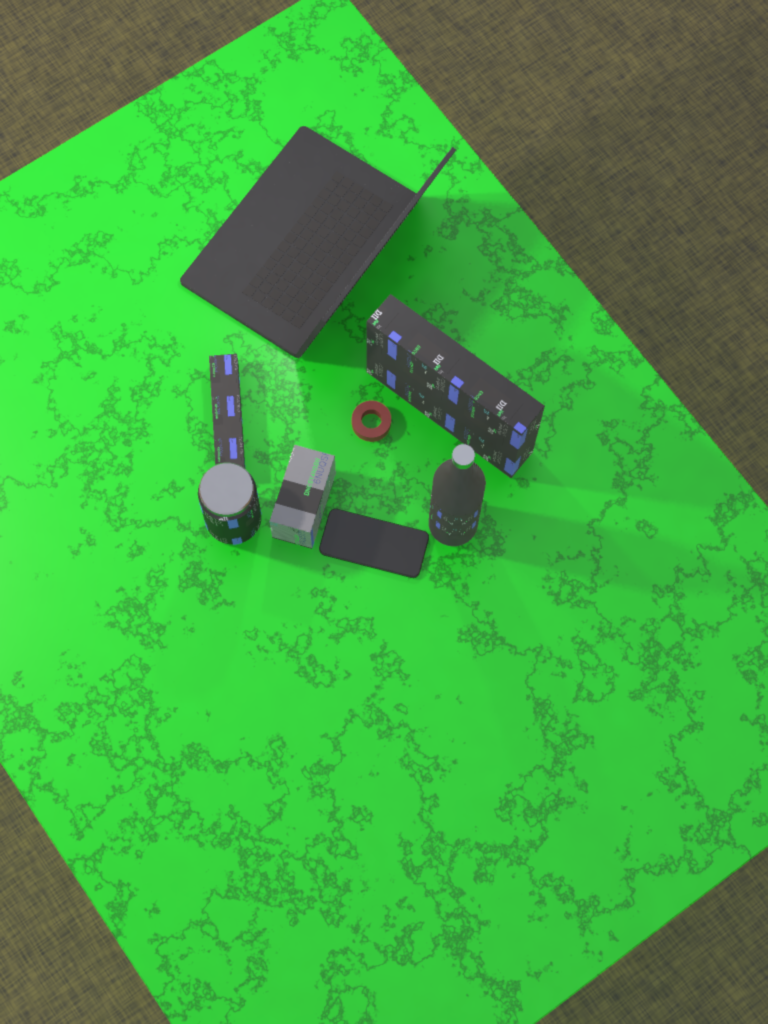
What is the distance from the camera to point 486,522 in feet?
8.78

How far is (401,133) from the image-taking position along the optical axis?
9.469 ft

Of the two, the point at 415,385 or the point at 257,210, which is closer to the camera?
the point at 415,385

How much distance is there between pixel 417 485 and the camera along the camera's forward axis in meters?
2.69

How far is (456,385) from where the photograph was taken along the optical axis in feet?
8.32

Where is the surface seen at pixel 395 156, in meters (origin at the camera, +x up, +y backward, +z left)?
(0.584, -2.873, -0.019)

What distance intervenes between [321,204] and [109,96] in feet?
3.88

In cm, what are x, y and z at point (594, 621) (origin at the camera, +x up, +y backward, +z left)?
(-16.4, -262.8, -31.6)

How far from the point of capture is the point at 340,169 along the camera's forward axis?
2851 mm

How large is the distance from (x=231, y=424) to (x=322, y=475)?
0.18 m

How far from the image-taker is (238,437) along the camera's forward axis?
2676 mm

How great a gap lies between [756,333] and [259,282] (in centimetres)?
131.0

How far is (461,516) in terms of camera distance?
252.4 cm

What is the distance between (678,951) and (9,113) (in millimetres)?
2236

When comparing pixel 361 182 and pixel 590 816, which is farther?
pixel 361 182

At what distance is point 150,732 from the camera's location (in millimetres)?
2568

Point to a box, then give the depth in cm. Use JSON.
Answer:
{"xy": [452, 386], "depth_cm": 254.7}
